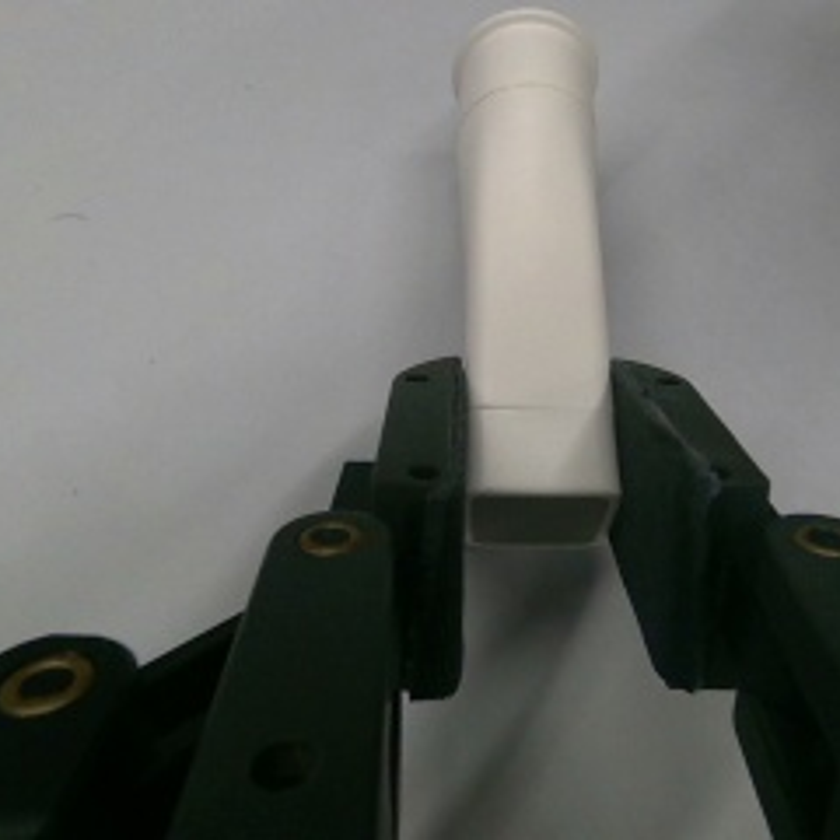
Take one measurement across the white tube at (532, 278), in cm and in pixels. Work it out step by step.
Actual span ≈ 1.7 cm
Opposite edges: (469, 280), (599, 276)
Span in pixels = √((599 - 469)² + (280 - 276)²) = 130 px
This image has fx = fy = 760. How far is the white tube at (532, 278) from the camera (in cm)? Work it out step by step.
Depth = focal length · actual span / span in pixels = 760 · 1.7 / 130 = 9.9 cm
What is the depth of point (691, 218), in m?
0.154
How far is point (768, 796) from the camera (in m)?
0.068
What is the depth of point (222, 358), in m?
0.130
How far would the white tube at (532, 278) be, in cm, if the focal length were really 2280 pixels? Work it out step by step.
Depth = focal length · actual span / span in pixels = 2280 · 1.7 / 130 = 29.8 cm
